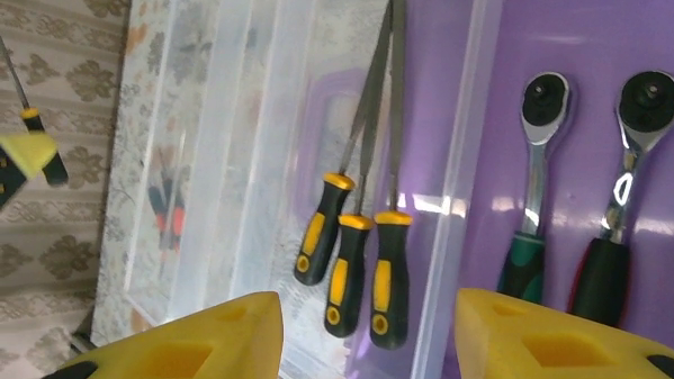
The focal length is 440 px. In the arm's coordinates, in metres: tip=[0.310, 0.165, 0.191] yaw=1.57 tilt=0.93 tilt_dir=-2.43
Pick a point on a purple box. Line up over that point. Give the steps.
Purple box: at (585, 8)
Going straight down, the gripper lands at: (584, 266)
Gap right in the image: about 0.014 m
Gap up in the image: about 0.136 m
Image right, in the arm's axes = (cos(yaw), sin(yaw)) = (cos(1.57), sin(1.57)) = (0.001, 1.000)
Image up, in the arm's axes = (-sin(yaw), cos(yaw)) = (-1.000, 0.001)
Move = gap right * image right + gap up * image up = 0.014 * (0.001, 1.000) + 0.136 * (-1.000, 0.001) = (-0.136, 0.014) m
New position = tip + move = (0.310, 0.165) + (-0.136, 0.014) = (0.174, 0.179) m
Distance to move = sqrt((-0.136)^2 + 0.014^2) = 0.137 m
Lined up already (within 0.02 m)? 0.137 >= 0.02, so no
